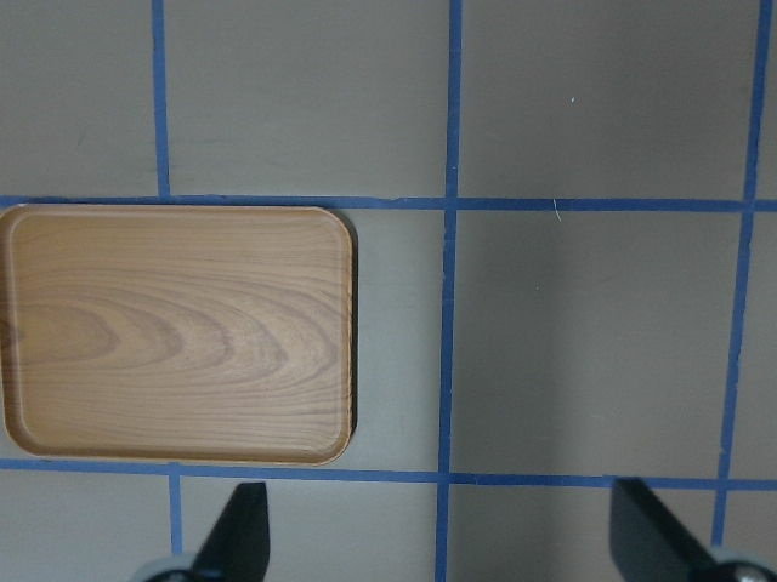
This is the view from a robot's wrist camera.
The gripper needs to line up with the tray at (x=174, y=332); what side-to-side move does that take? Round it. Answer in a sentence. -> The TCP must translate sideways to align with the tray at (x=174, y=332), by 0.20 m left.
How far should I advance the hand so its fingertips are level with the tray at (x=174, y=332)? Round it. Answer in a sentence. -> For the fingertips to be even with the tray at (x=174, y=332), the arm must advance 0.33 m.
